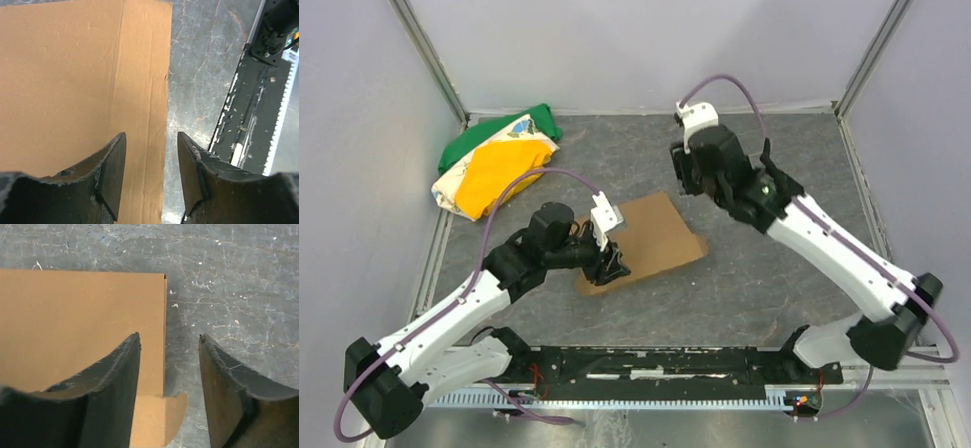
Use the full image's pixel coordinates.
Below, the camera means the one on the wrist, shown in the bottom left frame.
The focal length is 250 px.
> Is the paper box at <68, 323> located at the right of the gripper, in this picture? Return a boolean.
false
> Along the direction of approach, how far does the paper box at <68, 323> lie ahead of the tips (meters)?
around 0.124 meters
